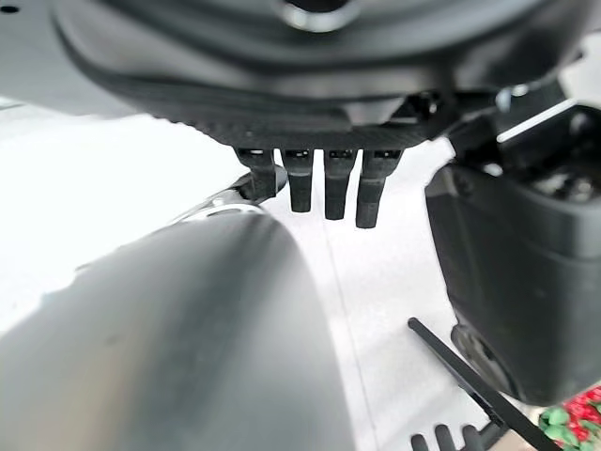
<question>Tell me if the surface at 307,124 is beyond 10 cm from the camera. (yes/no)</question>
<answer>No.</answer>
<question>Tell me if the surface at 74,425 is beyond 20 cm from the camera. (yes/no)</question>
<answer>No.</answer>
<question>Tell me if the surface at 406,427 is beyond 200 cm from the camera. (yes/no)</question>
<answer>No.</answer>
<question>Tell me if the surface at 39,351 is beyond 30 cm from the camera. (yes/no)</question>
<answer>No.</answer>
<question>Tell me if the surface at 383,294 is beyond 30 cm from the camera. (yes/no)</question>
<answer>Yes.</answer>
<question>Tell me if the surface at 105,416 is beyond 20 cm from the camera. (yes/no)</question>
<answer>No.</answer>
